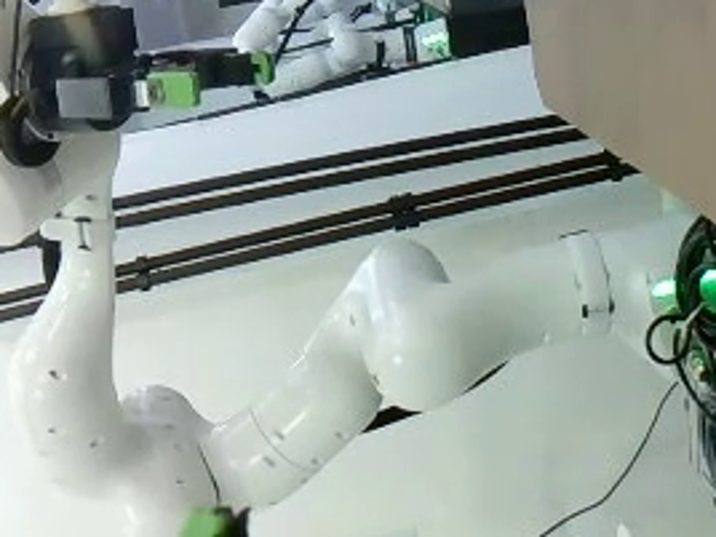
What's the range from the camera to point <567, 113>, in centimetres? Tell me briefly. Approximately 102.2cm.
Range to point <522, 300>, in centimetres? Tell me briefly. Depth: 98.9cm.
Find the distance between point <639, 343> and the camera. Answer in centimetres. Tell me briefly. Looks like 97.8cm.
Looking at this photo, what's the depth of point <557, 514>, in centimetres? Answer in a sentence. I'd estimate 230.8cm.
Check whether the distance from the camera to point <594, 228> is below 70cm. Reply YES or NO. NO
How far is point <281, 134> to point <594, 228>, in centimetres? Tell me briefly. 68.7cm or so.
